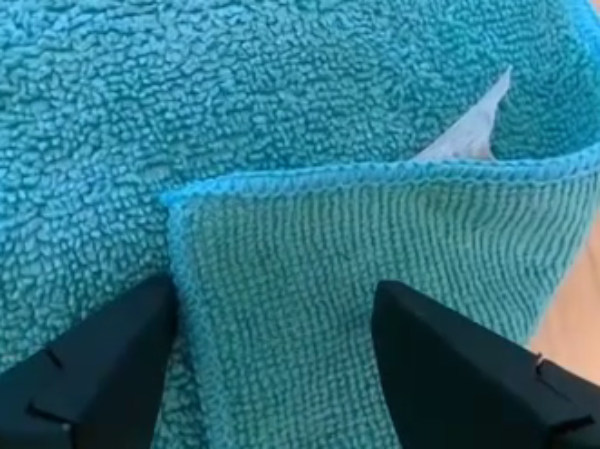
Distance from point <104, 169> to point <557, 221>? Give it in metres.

0.093 metres.

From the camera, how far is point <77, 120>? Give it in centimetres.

10.3 centimetres.

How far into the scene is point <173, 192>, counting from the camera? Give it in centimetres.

10.7 centimetres.

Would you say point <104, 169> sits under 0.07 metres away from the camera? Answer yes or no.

No.

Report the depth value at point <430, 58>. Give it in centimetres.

13.1 centimetres.

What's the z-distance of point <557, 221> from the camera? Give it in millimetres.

129 millimetres.

